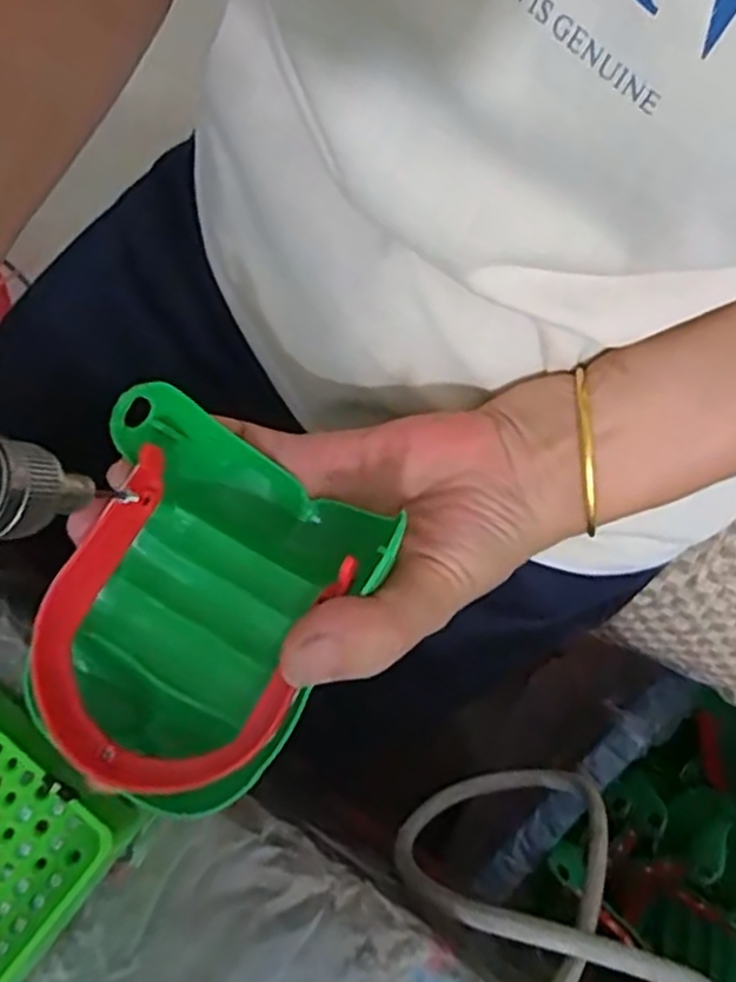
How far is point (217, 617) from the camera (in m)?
0.196
